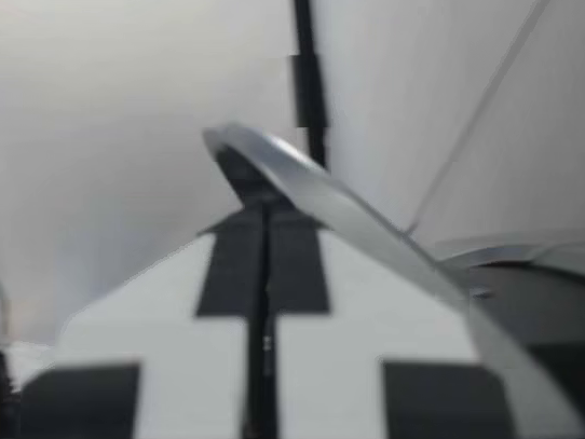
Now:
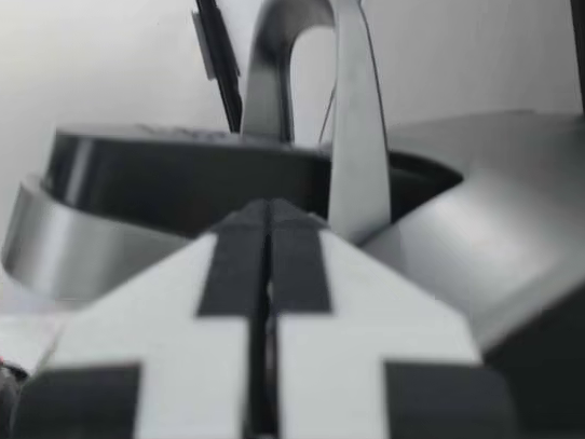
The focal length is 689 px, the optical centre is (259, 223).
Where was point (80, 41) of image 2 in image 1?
[163, 71]
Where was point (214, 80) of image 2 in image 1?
[301, 128]
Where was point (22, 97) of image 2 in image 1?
[92, 122]
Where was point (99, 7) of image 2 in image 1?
[189, 37]
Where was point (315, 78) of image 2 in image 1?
[419, 142]
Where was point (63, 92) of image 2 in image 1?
[136, 122]
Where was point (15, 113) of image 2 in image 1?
[83, 138]
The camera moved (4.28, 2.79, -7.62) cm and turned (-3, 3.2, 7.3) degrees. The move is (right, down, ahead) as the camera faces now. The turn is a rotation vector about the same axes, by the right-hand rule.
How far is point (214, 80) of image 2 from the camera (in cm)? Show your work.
Match in image 1: (301, 128)
Lens distortion: small
With the camera's turn undone = (301, 128) rotated by (3, -3.2, -7.3) degrees = (248, 89)
Parallax in x = 248 - 214 = 34 px
Pixels from centre = 248 - 259 = -11 px
Depth = (focal length * move right - pixels from centre * move ahead) / parallax = (689 * 4.28 - (-11) * (-7.62)) / 34 = (2948.92 - 83.82) / 34 = 2865.1 / 34 = 84.3 cm
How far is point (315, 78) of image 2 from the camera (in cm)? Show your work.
Match in image 1: (419, 142)
Lens distortion: small
With the camera's turn undone = (419, 142) rotated by (3, -3.2, -7.3) degrees = (366, 89)
Parallax in x = 366 - 315 = 51 px
Pixels from centre = 366 - 259 = 107 px
Depth = (focal length * move right - pixels from centre * move ahead) / parallax = (689 * 4.28 - 107 * (-7.62)) / 51 = (2948.92 - (-815.34)) / 51 = 3764.26 / 51 = 73.8 cm
